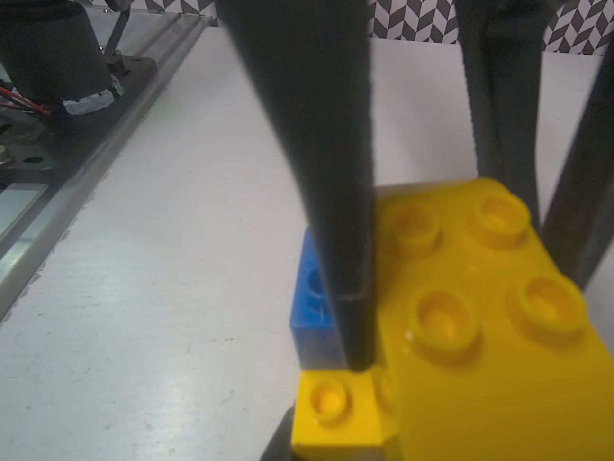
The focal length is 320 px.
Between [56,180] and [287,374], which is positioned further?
[56,180]

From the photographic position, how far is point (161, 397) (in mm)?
125

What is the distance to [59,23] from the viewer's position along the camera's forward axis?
0.219m

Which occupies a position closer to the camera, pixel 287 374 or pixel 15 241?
pixel 287 374

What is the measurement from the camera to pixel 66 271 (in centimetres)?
16.4

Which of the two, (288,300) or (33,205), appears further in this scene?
(33,205)

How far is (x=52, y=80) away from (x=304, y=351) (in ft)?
0.859

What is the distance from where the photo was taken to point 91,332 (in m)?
0.143

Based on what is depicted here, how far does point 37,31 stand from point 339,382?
0.886ft

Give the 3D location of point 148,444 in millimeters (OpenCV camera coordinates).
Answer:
(-55, 70, 114)

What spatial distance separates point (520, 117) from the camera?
7.8 centimetres

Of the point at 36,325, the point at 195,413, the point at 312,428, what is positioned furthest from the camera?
the point at 36,325

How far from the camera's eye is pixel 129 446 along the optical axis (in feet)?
0.374

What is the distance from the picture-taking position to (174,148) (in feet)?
0.798

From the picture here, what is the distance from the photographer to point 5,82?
0.256m

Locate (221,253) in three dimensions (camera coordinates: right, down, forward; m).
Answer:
(-0.045, 0.012, 0.175)

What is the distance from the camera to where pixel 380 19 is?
18.84 inches

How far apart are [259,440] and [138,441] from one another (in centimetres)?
4.2

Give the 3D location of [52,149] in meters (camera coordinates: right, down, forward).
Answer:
(-0.160, -0.048, 0.215)

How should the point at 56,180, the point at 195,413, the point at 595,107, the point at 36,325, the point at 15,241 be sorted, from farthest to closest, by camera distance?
1. the point at 56,180
2. the point at 15,241
3. the point at 36,325
4. the point at 195,413
5. the point at 595,107

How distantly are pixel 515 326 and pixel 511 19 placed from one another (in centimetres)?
6.8

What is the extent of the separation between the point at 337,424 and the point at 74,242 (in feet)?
0.554
